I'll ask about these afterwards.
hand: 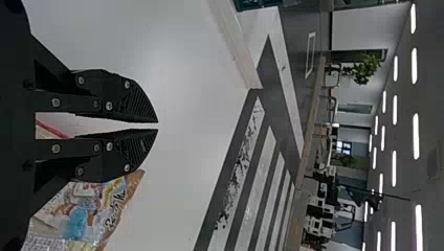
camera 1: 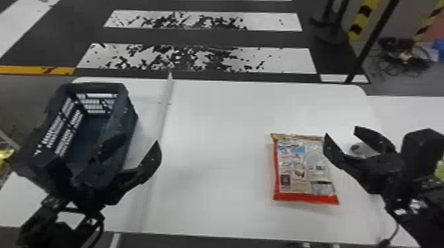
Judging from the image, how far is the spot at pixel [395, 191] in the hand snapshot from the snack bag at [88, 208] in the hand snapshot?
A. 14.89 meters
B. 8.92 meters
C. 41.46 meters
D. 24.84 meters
B
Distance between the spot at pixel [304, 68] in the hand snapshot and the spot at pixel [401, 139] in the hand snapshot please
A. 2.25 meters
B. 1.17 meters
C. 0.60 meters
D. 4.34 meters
D
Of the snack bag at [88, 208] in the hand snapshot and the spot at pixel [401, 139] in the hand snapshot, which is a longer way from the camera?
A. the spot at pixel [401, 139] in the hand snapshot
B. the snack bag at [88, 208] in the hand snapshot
A
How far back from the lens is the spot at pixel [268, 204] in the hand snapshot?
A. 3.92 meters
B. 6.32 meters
A
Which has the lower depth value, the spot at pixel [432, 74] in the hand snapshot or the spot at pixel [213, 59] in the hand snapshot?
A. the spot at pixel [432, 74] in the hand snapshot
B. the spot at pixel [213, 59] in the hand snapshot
B
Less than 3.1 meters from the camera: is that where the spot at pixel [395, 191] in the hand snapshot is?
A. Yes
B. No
B
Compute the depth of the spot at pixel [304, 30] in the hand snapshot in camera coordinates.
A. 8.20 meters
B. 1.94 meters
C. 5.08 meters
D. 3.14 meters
C
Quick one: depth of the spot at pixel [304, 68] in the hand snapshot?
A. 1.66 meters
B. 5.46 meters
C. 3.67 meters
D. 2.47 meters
B
